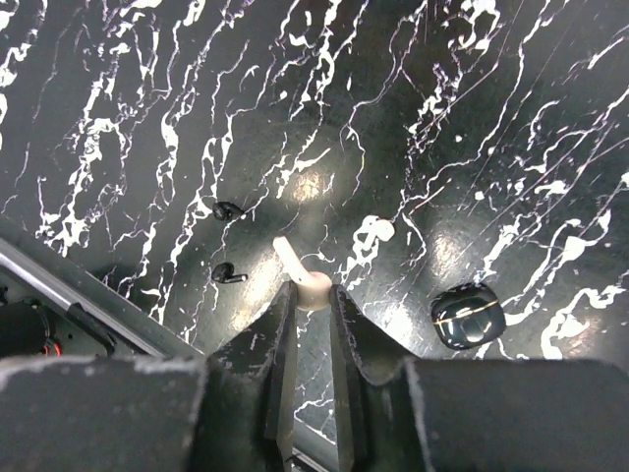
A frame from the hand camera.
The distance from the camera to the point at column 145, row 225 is 0.390m.
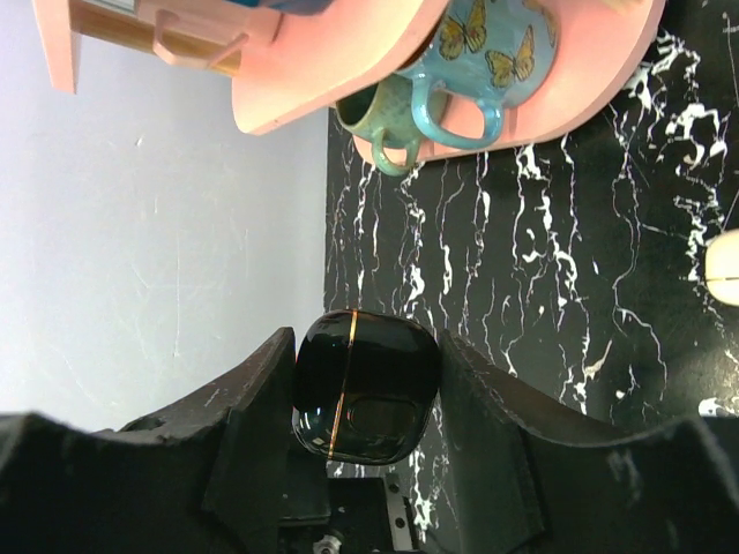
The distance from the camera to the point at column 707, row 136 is 0.288m.
